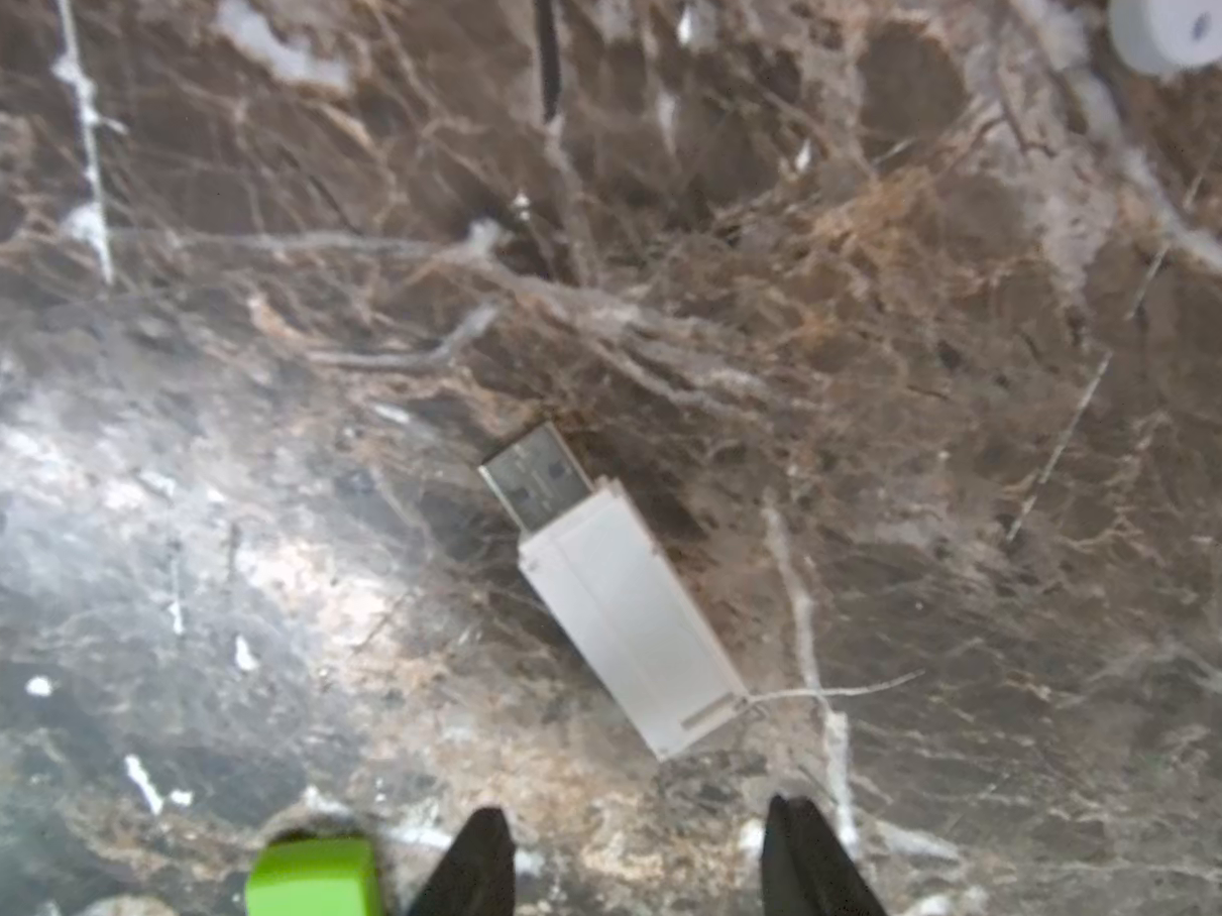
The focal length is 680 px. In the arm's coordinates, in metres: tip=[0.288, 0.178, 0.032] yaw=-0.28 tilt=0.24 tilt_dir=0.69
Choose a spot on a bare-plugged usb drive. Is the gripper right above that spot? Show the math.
Bare-plugged usb drive: pixel (594, 564)
Where the gripper would land: (628, 735)
Offset right in the picture ≈ -0.006 m
Offset up in the picture ≈ 0.034 m
Picture right, in the arm's axes = (cos(yaw), sin(yaw)) = (cos(-0.28), sin(-0.28)) = (0.961, -0.276)
Picture up, in the arm's axes = (-sin(yaw), cos(yaw)) = (0.276, 0.961)
Move = offset right × picture right + offset up × picture up = -0.006 × (0.961, -0.276) + 0.034 × (0.276, 0.961) = (0.004, 0.034) m
Target = tip + move = (0.288, 0.178) + (0.004, 0.034) = (0.292, 0.212) m
Distance to move = √(0.004² + 0.034²) = 0.034 m
Lined up (within 0.02 m)? 0.034 ≥ 0.02, so no
